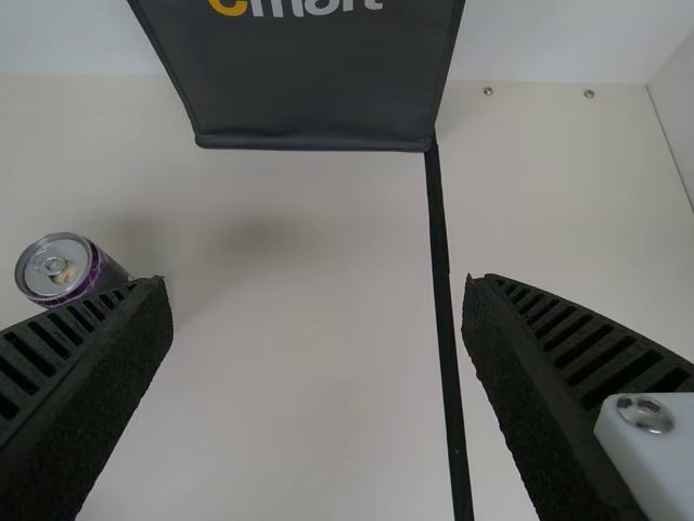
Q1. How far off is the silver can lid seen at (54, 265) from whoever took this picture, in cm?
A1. 30.8 centimetres

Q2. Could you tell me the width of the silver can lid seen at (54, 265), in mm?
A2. 54 millimetres

